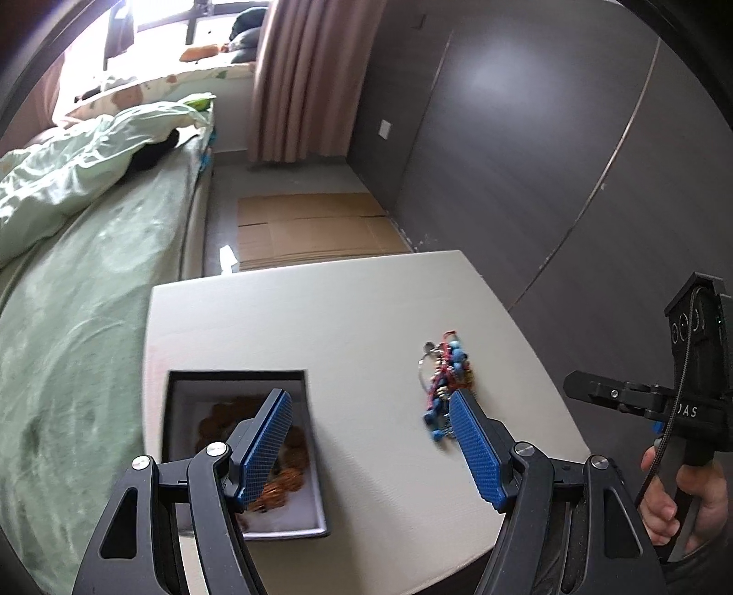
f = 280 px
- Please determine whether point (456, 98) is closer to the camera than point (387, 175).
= yes
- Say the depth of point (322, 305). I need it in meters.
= 0.30
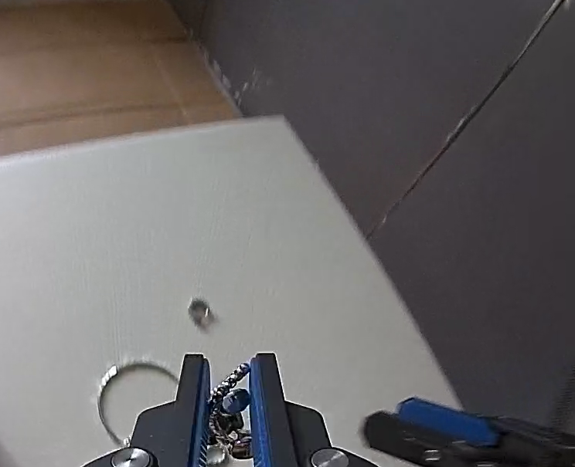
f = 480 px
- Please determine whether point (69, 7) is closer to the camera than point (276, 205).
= no
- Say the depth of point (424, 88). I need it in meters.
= 0.67
